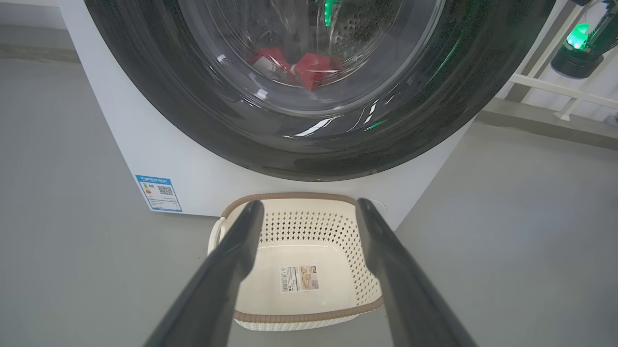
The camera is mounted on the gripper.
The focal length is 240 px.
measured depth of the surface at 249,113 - 32.7cm
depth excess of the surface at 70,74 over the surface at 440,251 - 28.0cm
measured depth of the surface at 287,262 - 50.4cm
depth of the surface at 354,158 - 35.2cm
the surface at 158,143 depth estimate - 39.5cm
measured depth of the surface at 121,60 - 26.1cm
